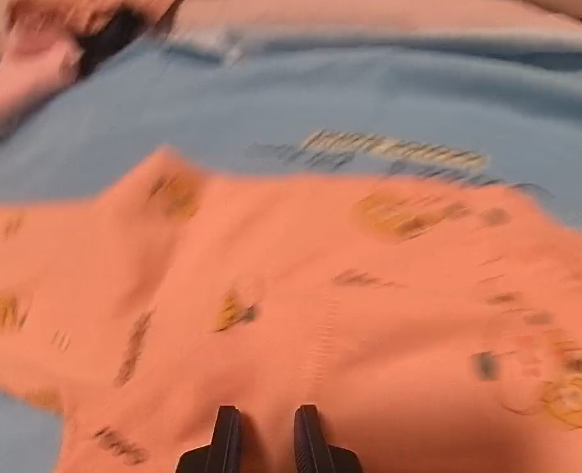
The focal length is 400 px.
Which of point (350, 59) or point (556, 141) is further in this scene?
point (350, 59)

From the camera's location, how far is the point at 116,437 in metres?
0.116

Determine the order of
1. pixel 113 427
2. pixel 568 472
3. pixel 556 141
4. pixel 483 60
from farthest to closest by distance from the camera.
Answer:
pixel 483 60
pixel 556 141
pixel 113 427
pixel 568 472

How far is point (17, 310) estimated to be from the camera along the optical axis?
0.172 metres

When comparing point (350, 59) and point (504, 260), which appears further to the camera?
point (350, 59)

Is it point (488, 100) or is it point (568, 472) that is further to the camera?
point (488, 100)

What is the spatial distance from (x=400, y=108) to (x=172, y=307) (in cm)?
20.6

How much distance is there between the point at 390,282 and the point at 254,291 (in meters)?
0.054

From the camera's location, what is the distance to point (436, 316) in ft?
0.435

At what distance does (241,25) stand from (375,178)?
264mm

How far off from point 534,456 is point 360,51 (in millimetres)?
287

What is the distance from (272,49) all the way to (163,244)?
0.238m

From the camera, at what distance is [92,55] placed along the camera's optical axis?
0.447 metres

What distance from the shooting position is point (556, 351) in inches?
4.53

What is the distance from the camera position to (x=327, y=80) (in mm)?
288

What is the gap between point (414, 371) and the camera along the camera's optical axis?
0.397 ft

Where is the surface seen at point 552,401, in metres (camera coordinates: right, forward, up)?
(0.090, 0.104, -0.050)

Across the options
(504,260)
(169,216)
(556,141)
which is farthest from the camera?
(556,141)

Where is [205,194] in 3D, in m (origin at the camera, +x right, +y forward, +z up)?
(-0.044, 0.204, 0.023)

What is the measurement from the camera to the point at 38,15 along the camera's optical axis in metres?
0.406

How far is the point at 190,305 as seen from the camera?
0.158 metres

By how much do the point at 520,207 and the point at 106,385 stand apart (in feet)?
0.675

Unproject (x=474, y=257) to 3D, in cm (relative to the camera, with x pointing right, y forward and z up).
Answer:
(7.6, 15.2, -0.6)
